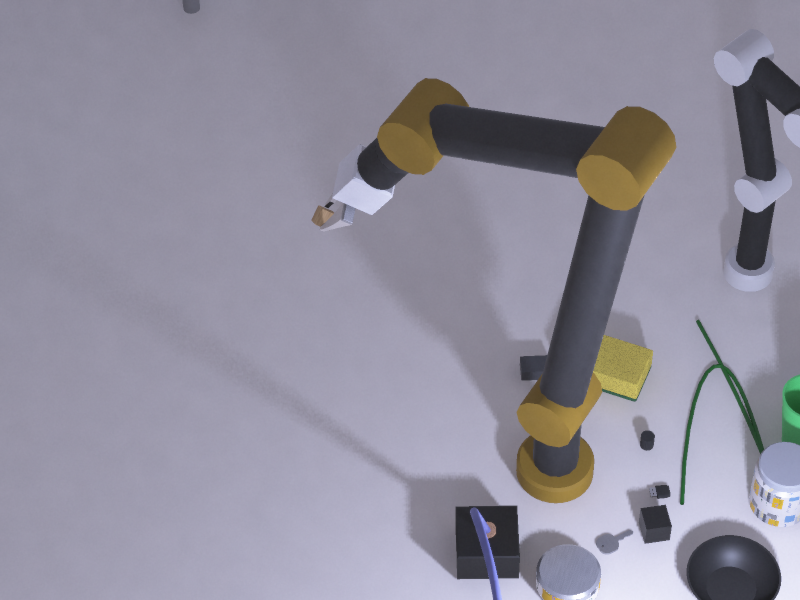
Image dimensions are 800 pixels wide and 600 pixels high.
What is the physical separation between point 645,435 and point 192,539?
0.637 m

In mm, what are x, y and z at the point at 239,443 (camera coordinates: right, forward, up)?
(-224, 2955, -200)

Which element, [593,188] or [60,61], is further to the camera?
[60,61]

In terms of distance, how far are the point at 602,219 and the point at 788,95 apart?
1.710 ft

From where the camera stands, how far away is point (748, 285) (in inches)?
121.90

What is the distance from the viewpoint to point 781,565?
9.234 feet

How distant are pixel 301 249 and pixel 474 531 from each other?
596mm

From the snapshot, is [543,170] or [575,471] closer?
[543,170]

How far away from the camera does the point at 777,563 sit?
2775mm

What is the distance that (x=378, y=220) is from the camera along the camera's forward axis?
126.47 inches

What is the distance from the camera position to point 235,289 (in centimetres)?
313.1

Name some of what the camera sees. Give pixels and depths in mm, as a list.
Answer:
- key (611,542): 2837 mm

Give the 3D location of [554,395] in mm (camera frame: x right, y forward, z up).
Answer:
(199, 2728, -123)

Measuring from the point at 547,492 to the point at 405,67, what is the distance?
0.867 metres

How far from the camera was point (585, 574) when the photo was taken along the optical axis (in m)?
2.770

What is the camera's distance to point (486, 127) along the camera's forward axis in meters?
2.469

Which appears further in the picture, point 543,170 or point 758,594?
point 758,594

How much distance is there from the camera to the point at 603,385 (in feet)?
9.804
